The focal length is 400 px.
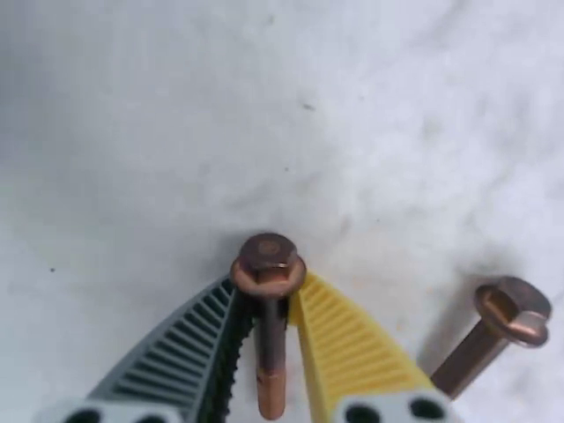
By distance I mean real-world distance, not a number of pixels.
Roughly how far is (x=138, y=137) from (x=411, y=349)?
116 millimetres

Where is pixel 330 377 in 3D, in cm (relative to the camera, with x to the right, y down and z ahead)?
(1.0, 3.6, 8.7)

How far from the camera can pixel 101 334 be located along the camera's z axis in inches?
5.83

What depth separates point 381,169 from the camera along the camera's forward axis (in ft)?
0.372

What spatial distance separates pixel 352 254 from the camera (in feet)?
0.415

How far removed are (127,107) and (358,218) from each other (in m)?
0.073

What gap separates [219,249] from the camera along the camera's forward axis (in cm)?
12.9

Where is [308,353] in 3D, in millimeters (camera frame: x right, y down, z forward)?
(6, 34, 96)

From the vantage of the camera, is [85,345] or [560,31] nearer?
[560,31]

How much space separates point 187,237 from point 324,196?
0.046m

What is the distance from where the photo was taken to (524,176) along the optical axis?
111mm

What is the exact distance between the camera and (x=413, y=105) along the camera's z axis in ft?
0.345

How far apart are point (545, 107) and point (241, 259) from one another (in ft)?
0.294

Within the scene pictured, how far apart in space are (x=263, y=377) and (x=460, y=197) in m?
0.084

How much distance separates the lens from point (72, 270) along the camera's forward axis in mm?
136

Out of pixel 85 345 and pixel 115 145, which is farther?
pixel 85 345

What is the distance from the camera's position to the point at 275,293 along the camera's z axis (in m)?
0.109

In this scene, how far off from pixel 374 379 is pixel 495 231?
6.3 centimetres

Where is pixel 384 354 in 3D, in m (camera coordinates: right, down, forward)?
(0.023, 0.032, 0.091)

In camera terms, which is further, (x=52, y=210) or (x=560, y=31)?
(x=52, y=210)

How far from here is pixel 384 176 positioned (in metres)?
0.114
